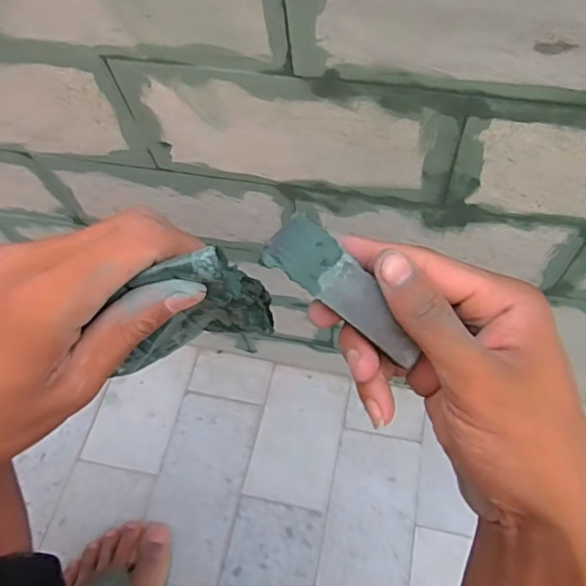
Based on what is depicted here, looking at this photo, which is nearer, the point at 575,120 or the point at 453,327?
the point at 453,327

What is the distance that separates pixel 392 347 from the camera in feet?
0.724

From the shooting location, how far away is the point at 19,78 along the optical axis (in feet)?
1.044

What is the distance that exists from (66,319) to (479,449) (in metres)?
0.158

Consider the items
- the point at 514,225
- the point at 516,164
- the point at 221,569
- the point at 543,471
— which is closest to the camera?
the point at 543,471

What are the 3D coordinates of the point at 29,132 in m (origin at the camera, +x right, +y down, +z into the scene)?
(-0.180, -0.111, 0.363)

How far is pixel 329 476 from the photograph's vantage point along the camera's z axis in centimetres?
65.9

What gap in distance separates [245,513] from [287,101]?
0.514m

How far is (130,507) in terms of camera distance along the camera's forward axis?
0.656 metres

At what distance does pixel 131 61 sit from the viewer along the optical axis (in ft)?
0.931

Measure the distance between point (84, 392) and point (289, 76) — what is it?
17.7 cm

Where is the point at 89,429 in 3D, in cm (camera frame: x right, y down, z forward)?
(-25.0, 16.6, 69.6)

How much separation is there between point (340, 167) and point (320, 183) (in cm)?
2.3

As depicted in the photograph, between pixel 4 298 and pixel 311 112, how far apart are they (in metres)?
0.177

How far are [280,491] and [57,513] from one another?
25.6 centimetres

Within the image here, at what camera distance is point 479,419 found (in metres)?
0.196

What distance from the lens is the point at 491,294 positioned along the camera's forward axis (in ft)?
0.695

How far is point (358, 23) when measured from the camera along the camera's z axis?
226 millimetres

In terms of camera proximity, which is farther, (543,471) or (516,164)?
(516,164)

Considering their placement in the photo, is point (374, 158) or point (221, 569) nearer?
point (374, 158)

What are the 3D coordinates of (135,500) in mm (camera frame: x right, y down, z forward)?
(-181, 238, 660)

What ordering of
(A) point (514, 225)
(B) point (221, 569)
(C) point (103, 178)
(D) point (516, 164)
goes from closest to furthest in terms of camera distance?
(D) point (516, 164)
(A) point (514, 225)
(C) point (103, 178)
(B) point (221, 569)

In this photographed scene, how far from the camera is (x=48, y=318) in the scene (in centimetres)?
19.4
